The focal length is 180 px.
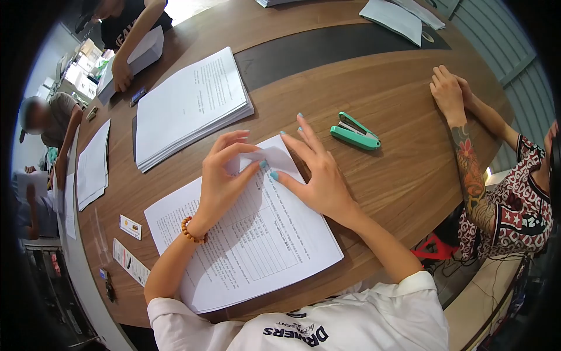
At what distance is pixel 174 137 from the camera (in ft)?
1.047

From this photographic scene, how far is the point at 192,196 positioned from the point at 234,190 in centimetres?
9.7

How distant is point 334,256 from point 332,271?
0.058m

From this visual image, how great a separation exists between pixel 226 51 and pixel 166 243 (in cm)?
44.4

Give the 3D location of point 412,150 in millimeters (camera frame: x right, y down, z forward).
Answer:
(255, -56, 304)

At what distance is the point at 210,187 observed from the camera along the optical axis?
0.716 ft

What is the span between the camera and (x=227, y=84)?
329 mm

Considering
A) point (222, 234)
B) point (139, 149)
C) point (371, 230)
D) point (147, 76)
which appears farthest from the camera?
point (147, 76)

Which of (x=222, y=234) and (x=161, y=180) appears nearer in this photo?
(x=222, y=234)

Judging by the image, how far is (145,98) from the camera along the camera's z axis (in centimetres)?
34.6

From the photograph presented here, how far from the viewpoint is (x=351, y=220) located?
0.230 meters

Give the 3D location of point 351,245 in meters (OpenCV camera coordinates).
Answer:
(0.111, 0.118, 0.286)

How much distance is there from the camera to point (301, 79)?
336 millimetres

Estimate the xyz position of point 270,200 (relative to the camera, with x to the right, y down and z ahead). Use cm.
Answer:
(-2.6, 3.2, 26.0)

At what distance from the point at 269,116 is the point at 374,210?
259mm

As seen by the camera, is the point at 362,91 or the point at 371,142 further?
the point at 362,91

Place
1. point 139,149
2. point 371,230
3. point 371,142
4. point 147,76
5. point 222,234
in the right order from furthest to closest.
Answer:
point 147,76 → point 139,149 → point 371,142 → point 222,234 → point 371,230

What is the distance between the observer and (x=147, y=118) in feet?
1.092

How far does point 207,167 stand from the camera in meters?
0.217

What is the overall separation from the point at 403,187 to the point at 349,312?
0.784 feet

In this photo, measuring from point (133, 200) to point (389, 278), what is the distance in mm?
571

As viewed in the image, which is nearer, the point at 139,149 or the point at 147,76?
the point at 139,149

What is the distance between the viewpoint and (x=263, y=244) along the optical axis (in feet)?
0.820
